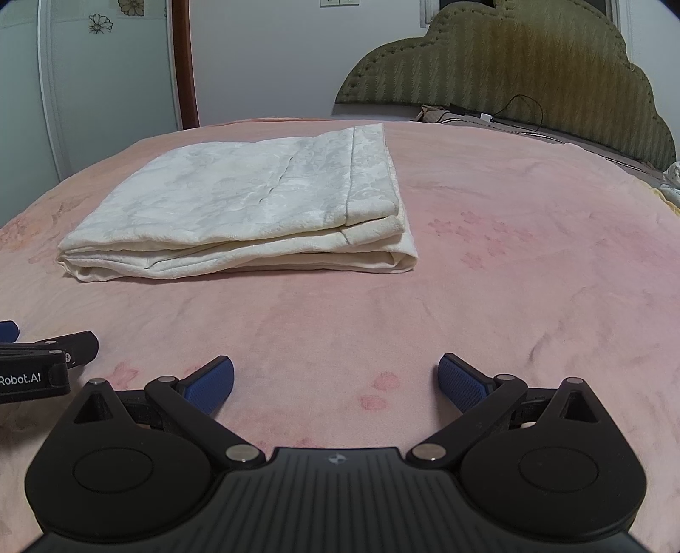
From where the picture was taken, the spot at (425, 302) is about 0.18 m away.
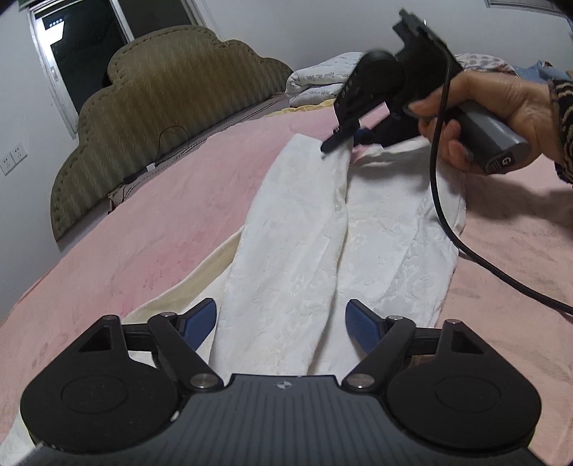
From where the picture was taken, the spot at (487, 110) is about 0.15 m away.
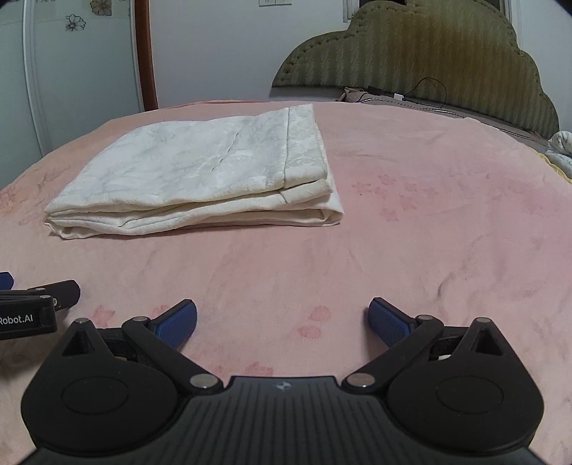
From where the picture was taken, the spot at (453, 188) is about 0.27 m away.
